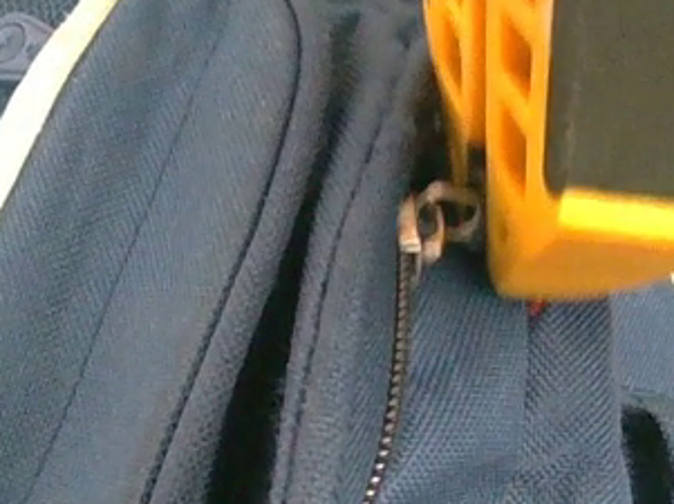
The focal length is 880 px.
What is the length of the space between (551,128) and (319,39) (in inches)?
2.02

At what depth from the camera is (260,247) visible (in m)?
0.109

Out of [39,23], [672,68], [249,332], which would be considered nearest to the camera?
[672,68]

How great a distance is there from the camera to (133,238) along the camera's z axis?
0.426 ft

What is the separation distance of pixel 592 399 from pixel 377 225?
4.4cm

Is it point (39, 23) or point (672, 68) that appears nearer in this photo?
point (672, 68)

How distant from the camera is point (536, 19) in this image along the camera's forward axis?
0.277 ft

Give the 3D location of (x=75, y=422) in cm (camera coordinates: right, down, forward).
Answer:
(-3.6, 2.4, 11.7)

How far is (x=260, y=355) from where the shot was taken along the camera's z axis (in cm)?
10.9

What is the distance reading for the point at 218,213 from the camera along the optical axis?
0.381 feet

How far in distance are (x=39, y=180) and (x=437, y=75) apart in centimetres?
6.0

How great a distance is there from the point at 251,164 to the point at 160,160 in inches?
0.91

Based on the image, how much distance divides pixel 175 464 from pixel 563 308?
62 millimetres

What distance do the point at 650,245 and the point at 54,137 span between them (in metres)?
0.087

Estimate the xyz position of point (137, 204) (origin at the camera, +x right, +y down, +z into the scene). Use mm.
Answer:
(-30, -7, 132)

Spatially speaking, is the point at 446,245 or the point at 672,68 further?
the point at 446,245

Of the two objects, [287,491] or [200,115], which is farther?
[200,115]

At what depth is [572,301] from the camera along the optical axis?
0.129 meters

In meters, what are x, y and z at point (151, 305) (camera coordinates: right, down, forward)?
(-0.025, 0.007, 0.117)

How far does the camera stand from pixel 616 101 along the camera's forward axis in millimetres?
82

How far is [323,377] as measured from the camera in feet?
0.316

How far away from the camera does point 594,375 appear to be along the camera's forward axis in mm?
128

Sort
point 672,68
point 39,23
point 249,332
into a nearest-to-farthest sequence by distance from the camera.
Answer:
point 672,68 → point 249,332 → point 39,23
